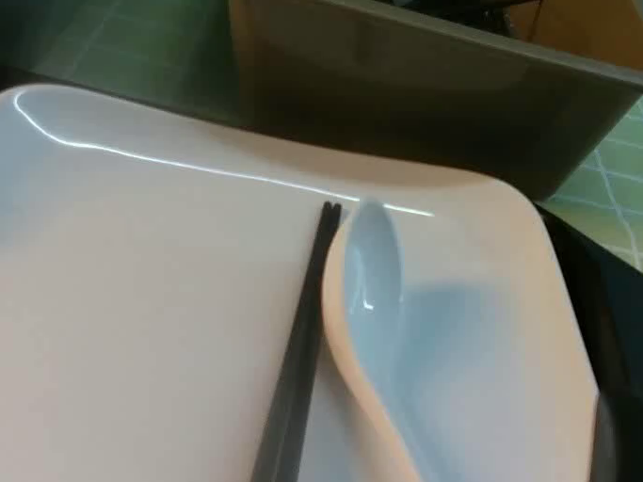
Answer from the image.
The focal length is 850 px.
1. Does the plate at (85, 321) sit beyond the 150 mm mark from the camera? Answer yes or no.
Yes
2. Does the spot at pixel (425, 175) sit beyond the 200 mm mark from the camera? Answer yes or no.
Yes
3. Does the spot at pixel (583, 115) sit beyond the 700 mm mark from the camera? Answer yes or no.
No
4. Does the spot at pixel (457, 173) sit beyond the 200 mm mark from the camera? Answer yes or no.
Yes
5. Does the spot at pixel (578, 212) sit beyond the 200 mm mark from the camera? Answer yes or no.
Yes
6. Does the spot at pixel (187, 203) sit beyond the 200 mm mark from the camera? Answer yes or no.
Yes
